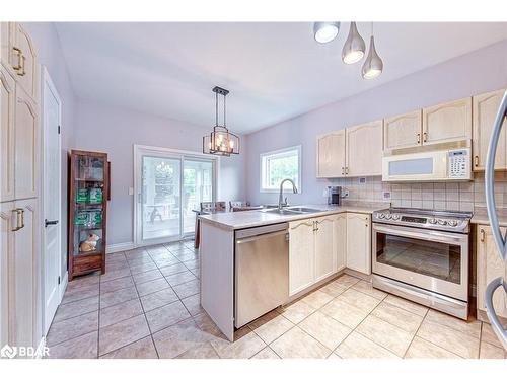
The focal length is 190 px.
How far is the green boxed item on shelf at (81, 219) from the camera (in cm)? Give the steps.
Edge pixels: (81, 211), (81, 225)
Actual span ≈ 18.5 cm
Span in pixels = 225 - 211 = 14 px
Depth = focal length × actual span / span in pixels = 190 × 18.5 / 14 = 251.1 cm
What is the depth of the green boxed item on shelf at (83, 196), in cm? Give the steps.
Edge pixels: (82, 188), (82, 203)
Actual span ≈ 19.0 cm
Span in pixels = 203 - 188 = 15 px
Depth = focal length × actual span / span in pixels = 190 × 19.0 / 15 = 240.7 cm
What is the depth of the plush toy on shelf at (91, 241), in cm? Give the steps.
Edge pixels: (79, 251), (99, 236)
Actual span ≈ 33.7 cm
Span in pixels = √((99 - 79)² + (251 - 236)²) = 25 px
Depth = focal length × actual span / span in pixels = 190 × 33.7 / 25 = 256.1 cm
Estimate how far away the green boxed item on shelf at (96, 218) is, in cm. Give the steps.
Edge pixels: (96, 210), (96, 226)
Actual span ≈ 22.5 cm
Span in pixels = 226 - 210 = 16 px
Depth = focal length × actual span / span in pixels = 190 × 22.5 / 16 = 267.2 cm
